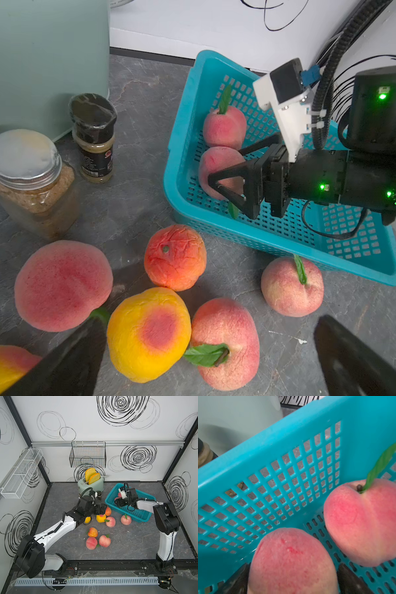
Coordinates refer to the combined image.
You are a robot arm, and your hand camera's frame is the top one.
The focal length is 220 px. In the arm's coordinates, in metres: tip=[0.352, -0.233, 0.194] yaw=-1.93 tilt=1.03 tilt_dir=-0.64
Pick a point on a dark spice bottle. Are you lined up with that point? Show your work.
Dark spice bottle: at (94, 137)
Where the gripper would land if lowered straight down: (151, 328)
Error right in the image: about -0.078 m
Error up in the image: about 0.151 m
Image right, in the arm's axes = (cos(yaw), sin(yaw)) = (cos(-1.93), sin(-1.93)) = (-0.352, -0.936)
Image up, in the arm's axes = (-sin(yaw), cos(yaw)) = (0.936, -0.352)
Move = error right * image right + error up * image up = -0.078 * (-0.352, -0.936) + 0.151 * (0.936, -0.352) = (0.169, 0.020) m
Goal = tip + move = (0.352, -0.233) + (0.169, 0.020) = (0.521, -0.213) m
Length of the move = sqrt(0.169^2 + 0.020^2) = 0.170 m
Lined up (within 0.02 m)? 0.170 >= 0.02, so no
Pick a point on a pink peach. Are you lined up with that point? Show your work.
Pink peach: at (215, 165)
Where the gripper would land if lowered straight down: (151, 328)
Error right in the image: about 0.063 m
Error up in the image: about 0.177 m
Image right, in the arm's axes = (cos(yaw), sin(yaw)) = (cos(-1.93), sin(-1.93)) = (-0.352, -0.936)
Image up, in the arm's axes = (-sin(yaw), cos(yaw)) = (0.936, -0.352)
Move = error right * image right + error up * image up = 0.063 * (-0.352, -0.936) + 0.177 * (0.936, -0.352) = (0.143, -0.121) m
Goal = tip + move = (0.352, -0.233) + (0.143, -0.121) = (0.495, -0.354) m
Length of the move = sqrt(0.143^2 + (-0.121)^2) = 0.187 m
Lined up (within 0.02 m)? 0.187 >= 0.02, so no
